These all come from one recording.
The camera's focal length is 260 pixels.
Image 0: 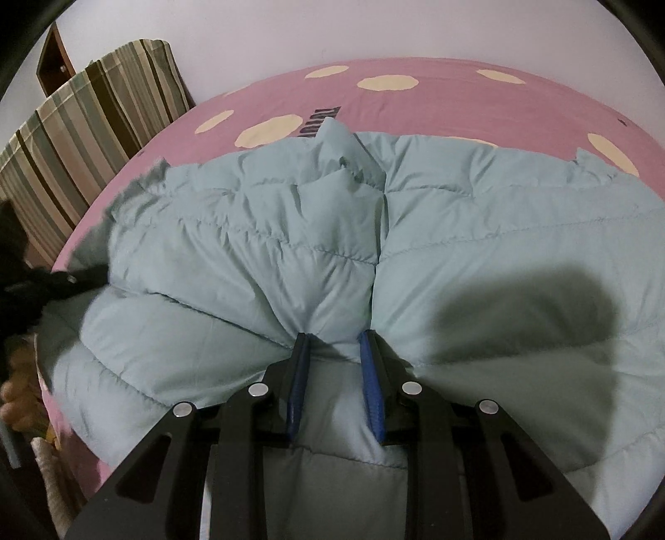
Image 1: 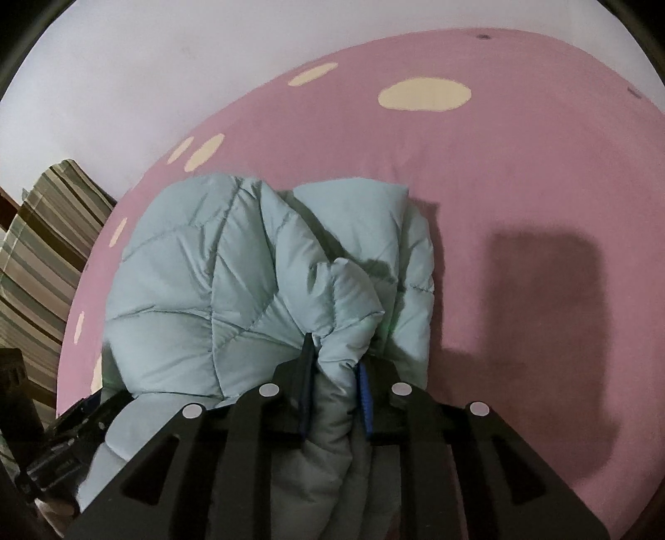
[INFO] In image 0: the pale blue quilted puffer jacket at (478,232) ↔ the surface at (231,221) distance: 15.0 centimetres
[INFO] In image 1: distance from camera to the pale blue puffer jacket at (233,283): 11.2 centimetres
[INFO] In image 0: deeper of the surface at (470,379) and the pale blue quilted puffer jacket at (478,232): the pale blue quilted puffer jacket at (478,232)
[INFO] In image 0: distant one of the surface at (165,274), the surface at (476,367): the surface at (165,274)
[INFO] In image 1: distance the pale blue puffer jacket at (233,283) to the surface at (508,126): 25.0 centimetres
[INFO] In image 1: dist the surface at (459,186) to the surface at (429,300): 9.3 centimetres
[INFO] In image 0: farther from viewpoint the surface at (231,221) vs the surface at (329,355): the surface at (231,221)
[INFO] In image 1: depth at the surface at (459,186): 15.4 centimetres
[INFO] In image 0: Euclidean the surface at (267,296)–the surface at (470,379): 10.4 centimetres
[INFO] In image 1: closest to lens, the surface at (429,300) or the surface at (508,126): the surface at (429,300)
